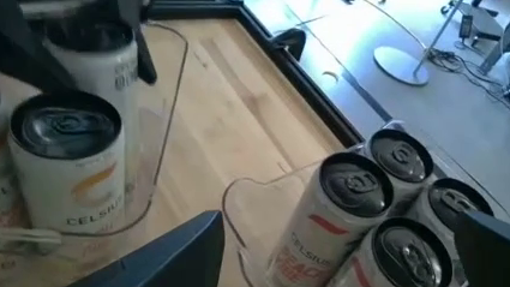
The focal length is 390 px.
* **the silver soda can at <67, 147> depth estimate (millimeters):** 208
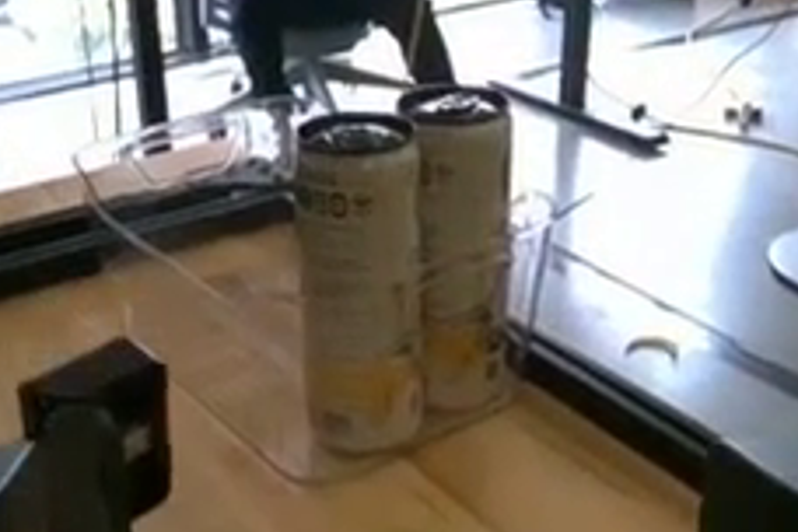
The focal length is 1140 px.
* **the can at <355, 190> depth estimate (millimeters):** 492
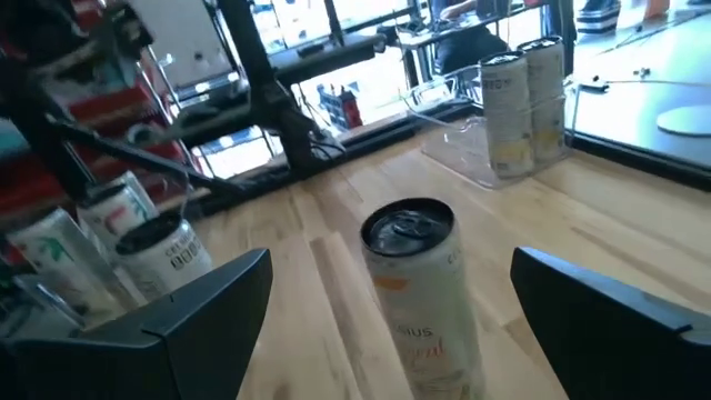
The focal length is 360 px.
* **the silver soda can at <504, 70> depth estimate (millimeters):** 431
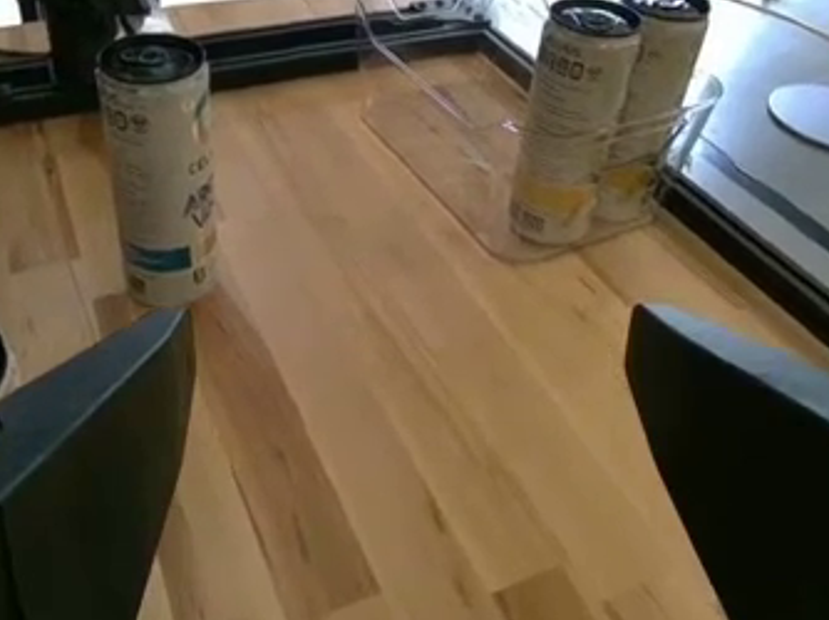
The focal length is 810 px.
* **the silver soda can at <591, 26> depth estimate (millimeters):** 470
